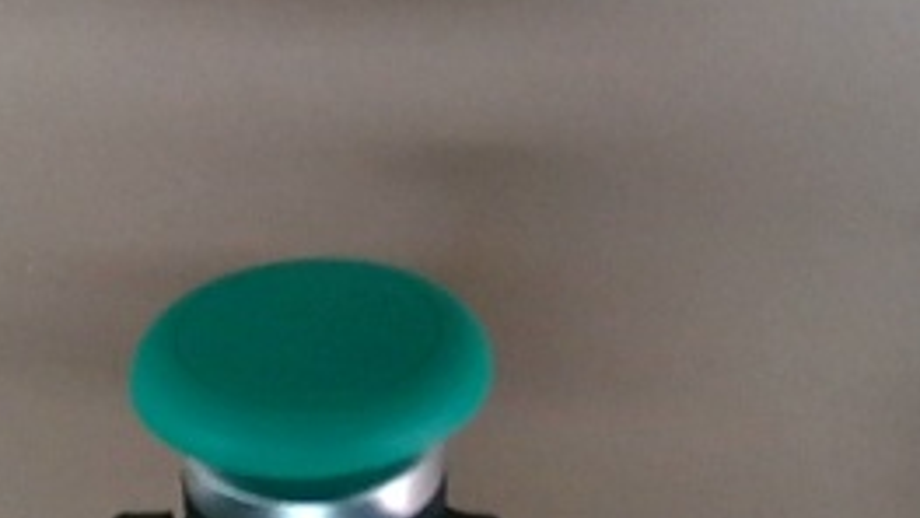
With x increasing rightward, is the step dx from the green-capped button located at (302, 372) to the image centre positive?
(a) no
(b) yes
b
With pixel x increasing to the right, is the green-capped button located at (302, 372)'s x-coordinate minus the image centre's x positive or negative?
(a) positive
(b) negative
b
